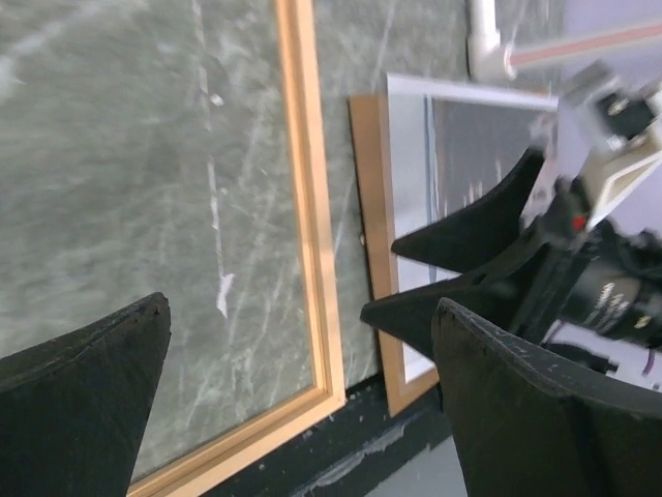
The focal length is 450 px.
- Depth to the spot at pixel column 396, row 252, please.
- Its depth is about 34.4 cm.
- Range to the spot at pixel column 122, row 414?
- It's about 11.1 cm away.
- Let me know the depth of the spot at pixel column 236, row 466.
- About 32.0 cm.
